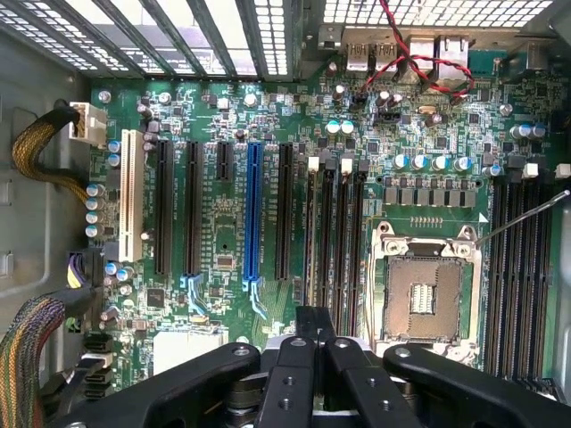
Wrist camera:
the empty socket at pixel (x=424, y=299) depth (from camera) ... 0.24 meters.
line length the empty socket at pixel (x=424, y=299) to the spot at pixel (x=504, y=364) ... 0.07 meters.
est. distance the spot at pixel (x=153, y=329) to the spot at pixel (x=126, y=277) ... 0.04 meters.
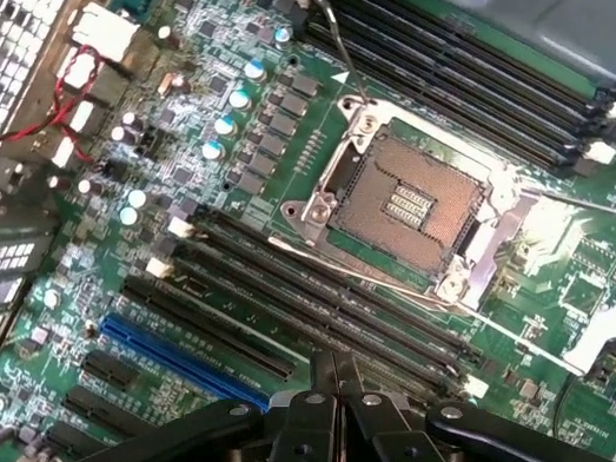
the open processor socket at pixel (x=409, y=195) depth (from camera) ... 0.22 meters.
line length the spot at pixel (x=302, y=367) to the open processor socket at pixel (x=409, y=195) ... 0.10 meters.
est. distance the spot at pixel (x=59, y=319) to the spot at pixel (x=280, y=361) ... 0.11 meters.
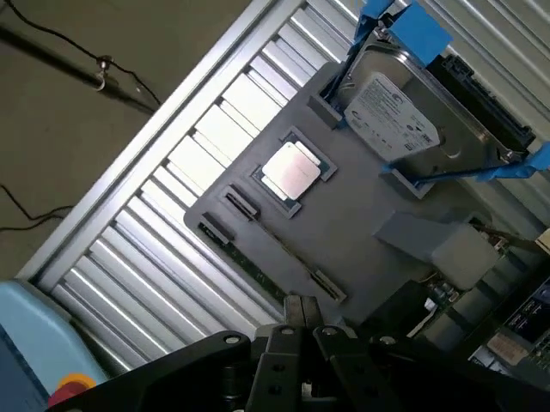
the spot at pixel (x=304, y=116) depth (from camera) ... 0.31 meters.
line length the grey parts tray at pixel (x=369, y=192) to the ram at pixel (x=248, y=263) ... 0.13 meters.
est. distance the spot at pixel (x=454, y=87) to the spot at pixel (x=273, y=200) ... 0.18 meters.
